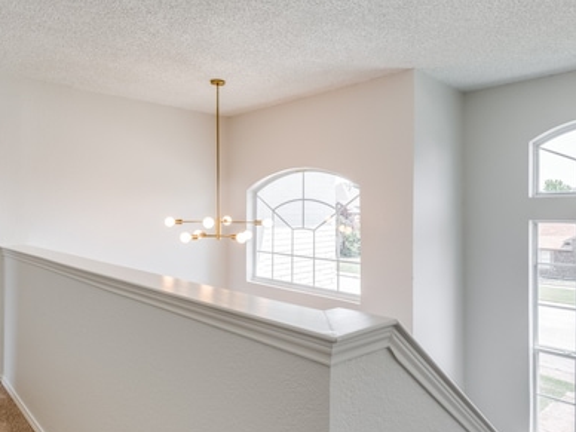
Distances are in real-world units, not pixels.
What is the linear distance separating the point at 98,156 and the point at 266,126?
1853 mm

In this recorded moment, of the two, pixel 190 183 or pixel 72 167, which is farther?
pixel 190 183

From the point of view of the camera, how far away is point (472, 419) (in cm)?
126

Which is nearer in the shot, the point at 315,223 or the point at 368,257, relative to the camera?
the point at 368,257

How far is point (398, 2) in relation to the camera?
7.98 feet

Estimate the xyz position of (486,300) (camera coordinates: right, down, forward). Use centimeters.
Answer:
(182, 78, 392)

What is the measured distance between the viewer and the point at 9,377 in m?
3.11

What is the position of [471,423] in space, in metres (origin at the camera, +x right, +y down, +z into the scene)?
(0.55, 0.62, 1.26)

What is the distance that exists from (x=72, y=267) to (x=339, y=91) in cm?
298

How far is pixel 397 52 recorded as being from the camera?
3.17m

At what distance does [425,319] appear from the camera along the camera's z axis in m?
3.58

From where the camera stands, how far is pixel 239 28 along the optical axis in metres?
2.75

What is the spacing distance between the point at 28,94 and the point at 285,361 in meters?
3.81

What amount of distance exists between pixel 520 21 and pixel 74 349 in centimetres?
320

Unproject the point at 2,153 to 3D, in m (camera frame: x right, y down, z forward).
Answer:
(-2.46, -0.53, 3.45)

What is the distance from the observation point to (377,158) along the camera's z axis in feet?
12.3

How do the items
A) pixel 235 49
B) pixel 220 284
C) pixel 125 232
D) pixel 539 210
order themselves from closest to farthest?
1. pixel 235 49
2. pixel 539 210
3. pixel 125 232
4. pixel 220 284

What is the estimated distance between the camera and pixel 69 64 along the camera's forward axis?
10.9 ft

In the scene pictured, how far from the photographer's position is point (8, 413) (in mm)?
2770

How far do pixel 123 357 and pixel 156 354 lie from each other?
0.91ft

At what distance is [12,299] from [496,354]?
4080 millimetres

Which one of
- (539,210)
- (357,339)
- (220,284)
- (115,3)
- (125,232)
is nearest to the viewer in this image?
(357,339)
